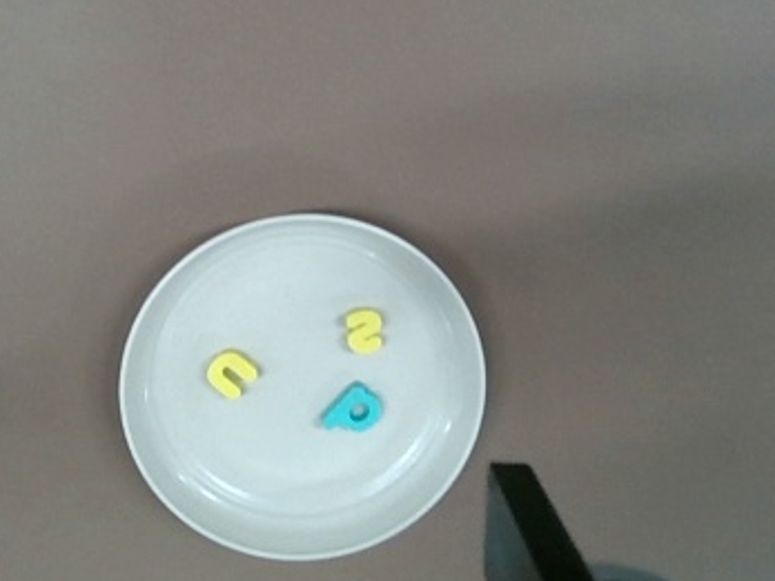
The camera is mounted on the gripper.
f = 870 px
Input: Along the gripper's forward direction, how far do the fingertips have left to the beige plate at column 183, row 455?
Output: 12.1 inches or so.
Input: How far do the fingertips need to slide left or right to match up with the beige plate at column 183, row 455?
Output: For the beige plate at column 183, row 455: 2.0 inches to the left.
